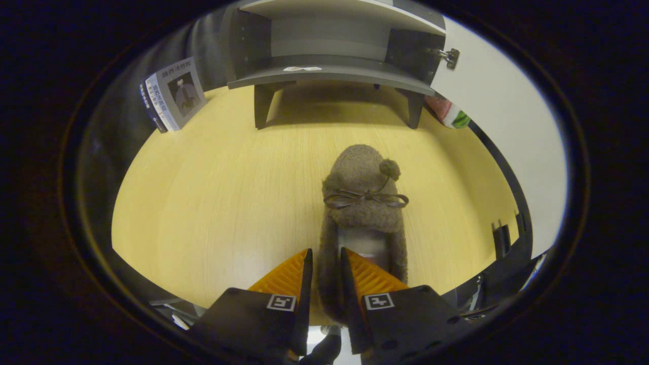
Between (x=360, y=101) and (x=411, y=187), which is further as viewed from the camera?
(x=360, y=101)

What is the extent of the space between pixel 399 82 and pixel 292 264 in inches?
12.23

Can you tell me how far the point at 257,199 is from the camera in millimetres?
196

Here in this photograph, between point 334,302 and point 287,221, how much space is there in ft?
0.374

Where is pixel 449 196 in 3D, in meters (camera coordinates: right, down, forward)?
(0.195, 0.014, 0.218)

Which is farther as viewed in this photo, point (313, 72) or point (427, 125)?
point (427, 125)

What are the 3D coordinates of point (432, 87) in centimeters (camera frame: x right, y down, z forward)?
(19.4, -22.0, 20.8)

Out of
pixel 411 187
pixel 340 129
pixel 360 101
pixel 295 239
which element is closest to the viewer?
pixel 295 239

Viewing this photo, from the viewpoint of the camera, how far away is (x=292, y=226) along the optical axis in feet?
0.592

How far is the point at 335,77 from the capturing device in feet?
0.606

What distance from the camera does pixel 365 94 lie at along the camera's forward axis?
1.320 ft

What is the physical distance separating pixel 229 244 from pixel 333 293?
132 mm

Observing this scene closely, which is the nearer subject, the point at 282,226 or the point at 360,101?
the point at 282,226

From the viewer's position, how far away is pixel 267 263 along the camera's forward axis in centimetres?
15.3

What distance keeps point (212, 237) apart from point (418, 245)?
0.838 feet

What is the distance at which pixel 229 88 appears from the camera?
165 mm

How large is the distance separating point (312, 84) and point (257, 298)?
1.826 feet

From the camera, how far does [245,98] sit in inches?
13.68

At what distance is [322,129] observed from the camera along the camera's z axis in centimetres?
28.4

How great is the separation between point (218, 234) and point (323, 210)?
137 mm

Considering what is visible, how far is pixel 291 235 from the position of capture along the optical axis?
173mm

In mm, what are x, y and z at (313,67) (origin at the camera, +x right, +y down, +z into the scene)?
(-24, -216, 189)

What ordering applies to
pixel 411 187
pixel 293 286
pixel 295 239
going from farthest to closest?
pixel 411 187, pixel 295 239, pixel 293 286
